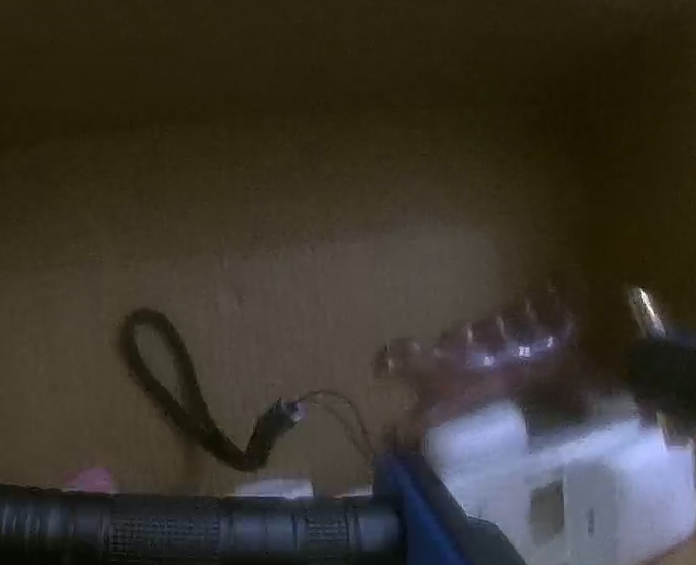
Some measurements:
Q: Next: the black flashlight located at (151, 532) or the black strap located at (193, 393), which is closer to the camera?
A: The black flashlight.
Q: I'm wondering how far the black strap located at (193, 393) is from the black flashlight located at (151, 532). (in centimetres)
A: 11.2 cm.
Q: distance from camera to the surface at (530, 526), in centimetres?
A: 19.1 cm.
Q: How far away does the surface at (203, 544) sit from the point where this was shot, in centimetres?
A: 9.2 cm.
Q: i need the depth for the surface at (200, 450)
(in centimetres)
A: 19.8 cm.
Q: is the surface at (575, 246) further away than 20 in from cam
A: Nope.
